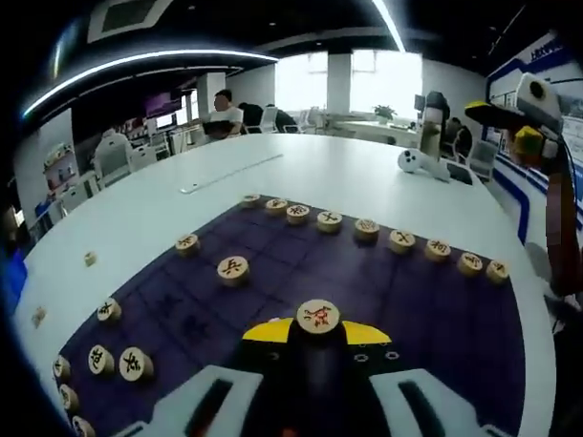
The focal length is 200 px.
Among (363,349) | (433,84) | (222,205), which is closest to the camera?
(363,349)

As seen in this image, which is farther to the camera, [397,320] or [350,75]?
[350,75]

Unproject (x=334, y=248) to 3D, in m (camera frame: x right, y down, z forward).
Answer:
(0.041, 0.029, 0.188)

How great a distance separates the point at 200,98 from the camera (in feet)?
16.964

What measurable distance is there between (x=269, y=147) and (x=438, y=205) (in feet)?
1.826

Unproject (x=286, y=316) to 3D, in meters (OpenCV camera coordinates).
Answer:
(-0.005, 0.067, 0.127)

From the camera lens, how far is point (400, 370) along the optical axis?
0.160 ft

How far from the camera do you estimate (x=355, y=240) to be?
0.197 m

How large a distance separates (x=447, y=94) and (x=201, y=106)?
671.2 centimetres

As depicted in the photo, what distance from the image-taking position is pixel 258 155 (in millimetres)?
567

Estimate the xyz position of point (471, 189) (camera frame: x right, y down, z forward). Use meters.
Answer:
(0.428, -0.081, 0.338)

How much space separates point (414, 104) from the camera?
308.4 cm

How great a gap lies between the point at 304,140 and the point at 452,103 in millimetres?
4407

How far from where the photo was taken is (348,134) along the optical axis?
4.316 meters

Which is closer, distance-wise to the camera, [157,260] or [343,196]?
[157,260]

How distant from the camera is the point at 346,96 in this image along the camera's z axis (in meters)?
4.043

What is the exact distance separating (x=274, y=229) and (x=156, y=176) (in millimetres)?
509

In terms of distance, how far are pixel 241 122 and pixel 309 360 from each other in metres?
2.554

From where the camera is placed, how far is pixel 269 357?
0.066 m

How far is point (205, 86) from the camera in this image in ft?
15.884

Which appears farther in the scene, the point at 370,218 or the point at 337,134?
the point at 337,134

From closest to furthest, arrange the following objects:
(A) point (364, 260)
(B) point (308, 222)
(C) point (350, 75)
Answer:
(A) point (364, 260)
(B) point (308, 222)
(C) point (350, 75)

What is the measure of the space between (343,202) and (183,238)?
0.690 feet
